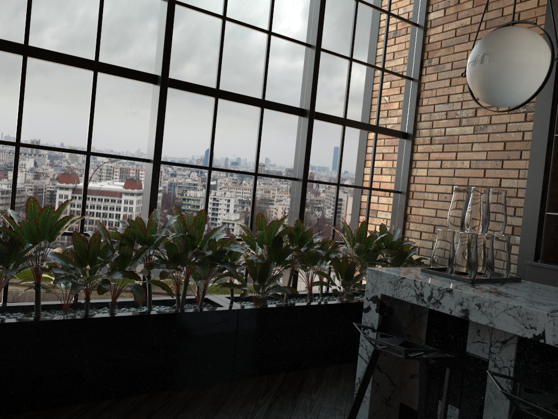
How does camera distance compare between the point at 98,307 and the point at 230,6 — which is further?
the point at 230,6

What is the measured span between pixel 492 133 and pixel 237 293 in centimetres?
239

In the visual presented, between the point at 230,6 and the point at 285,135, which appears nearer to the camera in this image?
the point at 230,6

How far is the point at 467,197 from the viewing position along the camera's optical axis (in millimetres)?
2232

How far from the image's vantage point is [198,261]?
3116 millimetres

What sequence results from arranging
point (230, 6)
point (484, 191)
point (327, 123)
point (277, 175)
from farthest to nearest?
point (327, 123)
point (277, 175)
point (230, 6)
point (484, 191)

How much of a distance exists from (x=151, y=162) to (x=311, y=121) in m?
1.34

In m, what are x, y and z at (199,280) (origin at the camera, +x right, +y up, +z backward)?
(-0.52, -0.46, -3.18)

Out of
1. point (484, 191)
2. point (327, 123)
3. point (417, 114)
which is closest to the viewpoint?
point (484, 191)

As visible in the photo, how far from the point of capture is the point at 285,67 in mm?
3773

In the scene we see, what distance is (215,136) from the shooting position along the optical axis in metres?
3.48

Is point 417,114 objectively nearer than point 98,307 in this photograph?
No

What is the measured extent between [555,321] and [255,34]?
2.84 meters

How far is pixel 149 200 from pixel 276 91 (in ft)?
4.33

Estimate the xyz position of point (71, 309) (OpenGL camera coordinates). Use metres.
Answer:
(-1.18, -0.56, -2.74)

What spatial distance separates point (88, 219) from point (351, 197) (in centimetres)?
222

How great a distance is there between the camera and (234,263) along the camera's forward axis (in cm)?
319

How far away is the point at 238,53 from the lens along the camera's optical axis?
3531mm

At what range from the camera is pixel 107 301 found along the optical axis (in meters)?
2.89

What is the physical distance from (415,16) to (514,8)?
8.60ft

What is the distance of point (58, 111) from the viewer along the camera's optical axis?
114 inches

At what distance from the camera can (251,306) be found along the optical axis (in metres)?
3.12

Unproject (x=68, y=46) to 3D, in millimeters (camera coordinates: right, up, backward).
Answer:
(-1259, 975, -2896)
